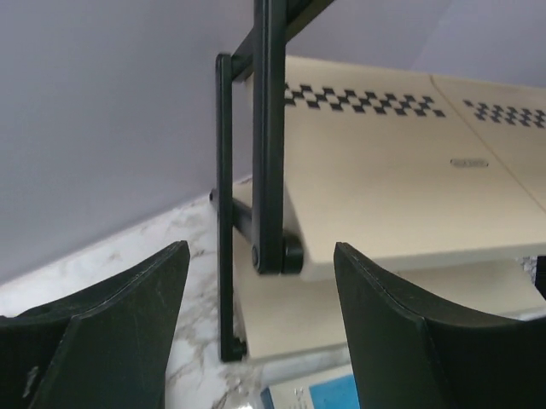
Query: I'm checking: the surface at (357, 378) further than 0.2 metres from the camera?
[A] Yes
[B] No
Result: B
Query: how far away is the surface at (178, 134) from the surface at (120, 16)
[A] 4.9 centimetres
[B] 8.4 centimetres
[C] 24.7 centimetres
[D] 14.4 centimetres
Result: D
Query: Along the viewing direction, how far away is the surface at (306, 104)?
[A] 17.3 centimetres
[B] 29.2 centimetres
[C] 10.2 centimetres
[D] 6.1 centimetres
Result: B
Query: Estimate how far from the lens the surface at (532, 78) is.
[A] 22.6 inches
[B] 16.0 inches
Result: A
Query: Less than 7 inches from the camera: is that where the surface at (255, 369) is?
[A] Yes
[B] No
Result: B
